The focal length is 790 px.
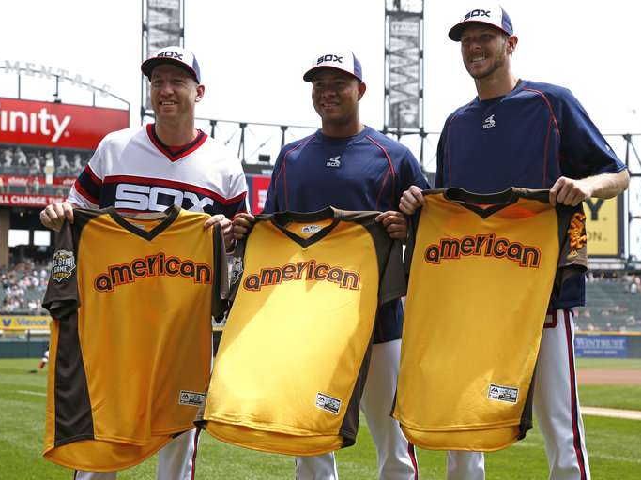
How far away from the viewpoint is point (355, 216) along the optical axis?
3.93 m

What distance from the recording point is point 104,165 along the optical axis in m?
4.41

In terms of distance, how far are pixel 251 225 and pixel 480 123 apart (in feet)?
4.20

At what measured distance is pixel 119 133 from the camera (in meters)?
4.52

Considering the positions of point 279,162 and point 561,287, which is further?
point 279,162

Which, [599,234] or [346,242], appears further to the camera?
[599,234]

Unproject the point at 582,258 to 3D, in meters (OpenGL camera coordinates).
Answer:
(1.14, -0.08, -3.41)

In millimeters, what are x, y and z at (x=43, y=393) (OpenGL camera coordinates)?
(-5022, -2784, -14311)

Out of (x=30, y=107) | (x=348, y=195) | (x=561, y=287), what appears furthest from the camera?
(x=30, y=107)

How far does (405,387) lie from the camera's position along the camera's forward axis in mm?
3563

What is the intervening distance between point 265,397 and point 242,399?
101mm

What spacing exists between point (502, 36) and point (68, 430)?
112 inches

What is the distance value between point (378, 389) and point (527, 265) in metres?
1.06

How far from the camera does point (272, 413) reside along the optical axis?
3.44 meters

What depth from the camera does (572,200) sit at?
3397 mm

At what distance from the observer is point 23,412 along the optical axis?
36.9ft

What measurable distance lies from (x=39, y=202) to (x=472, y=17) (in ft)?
141

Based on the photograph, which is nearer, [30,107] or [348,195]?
[348,195]

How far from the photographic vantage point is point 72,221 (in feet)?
13.3

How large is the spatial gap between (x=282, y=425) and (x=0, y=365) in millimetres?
22185

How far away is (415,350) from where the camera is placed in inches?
141

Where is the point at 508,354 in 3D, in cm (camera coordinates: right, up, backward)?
(81, -50, -340)

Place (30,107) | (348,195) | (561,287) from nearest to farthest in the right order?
(561,287) < (348,195) < (30,107)
